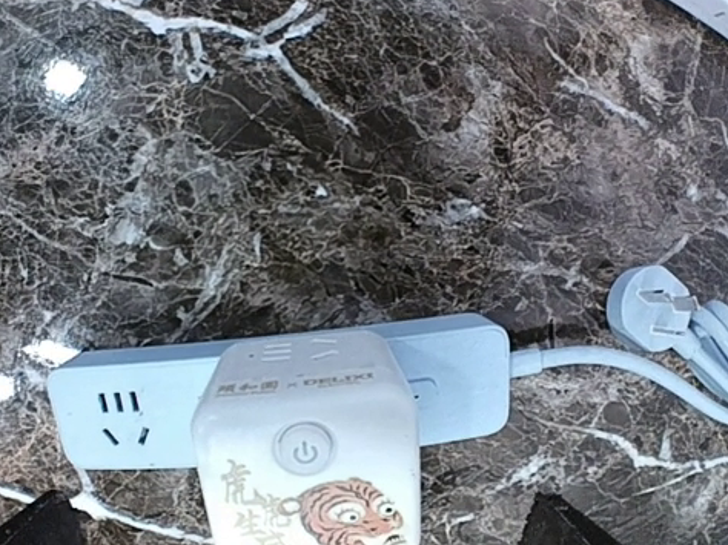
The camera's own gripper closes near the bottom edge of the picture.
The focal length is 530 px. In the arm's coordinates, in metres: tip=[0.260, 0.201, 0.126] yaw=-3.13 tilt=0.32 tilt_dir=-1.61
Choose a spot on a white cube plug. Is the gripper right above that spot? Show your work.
White cube plug: at (304, 455)
Spot straight below the gripper: (302, 465)
Error right in the picture ≈ 0.000 m
Error up in the picture ≈ 0.003 m
Picture right, in the arm's axes = (cos(yaw), sin(yaw)) = (cos(-3.13), sin(-3.13)) = (-1.000, -0.012)
Picture up, in the arm's axes = (-sin(yaw), cos(yaw)) = (0.012, -1.000)
Move = error right × picture right + error up × picture up = 0.000 × (-1.000, -0.012) + 0.003 × (0.012, -1.000) = (0.000, -0.003) m
Target = tip + move = (0.260, 0.201) + (0.000, -0.003) = (0.260, 0.198) m
Length of the move = √(0.000² + (-0.003)²) = 0.003 m
Lined up (within 0.02 m)? 0.003 < 0.02, so yes
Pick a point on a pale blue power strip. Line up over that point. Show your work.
Pale blue power strip: at (125, 409)
Spot straight below the gripper: (302, 465)
Error right in the picture ≈ -0.066 m
Error up in the picture ≈ -0.012 m, after correcting for the viewing angle (in raw pixels, the point is above the landing spot)
Picture right, in the arm's axes = (cos(yaw), sin(yaw)) = (cos(-3.13), sin(-3.13)) = (-1.000, -0.012)
Picture up, in the arm's axes = (-sin(yaw), cos(yaw)) = (0.012, -1.000)
Move = error right × picture right + error up × picture up = -0.066 × (-1.000, -0.012) + (-0.012) × (0.012, -1.000) = (0.066, 0.013) m
Target = tip + move = (0.260, 0.201) + (0.066, 0.013) = (0.326, 0.214) m
Length of the move = √(0.066² + 0.013²) = 0.067 m
Already lined up (within 0.02 m)? 0.067 ≥ 0.02, so no
